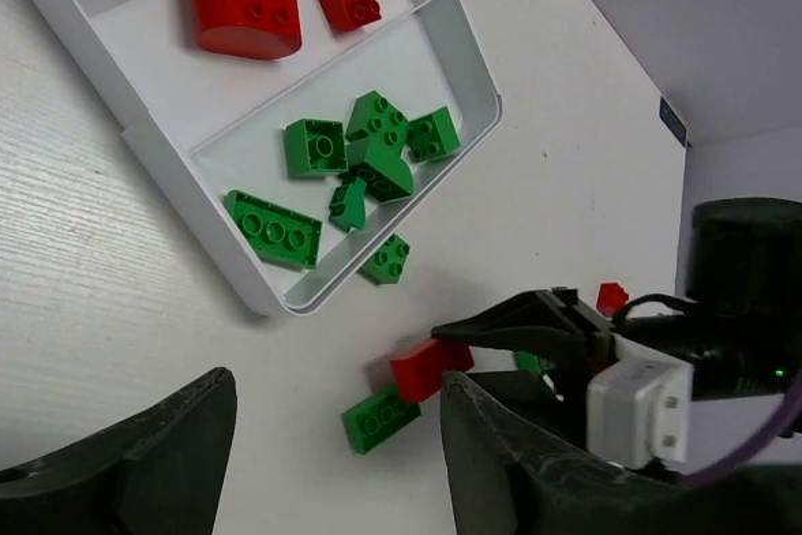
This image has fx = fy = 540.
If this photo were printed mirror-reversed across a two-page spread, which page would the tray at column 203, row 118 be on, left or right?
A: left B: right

B

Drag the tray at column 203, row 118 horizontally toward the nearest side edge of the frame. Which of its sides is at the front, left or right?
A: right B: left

B

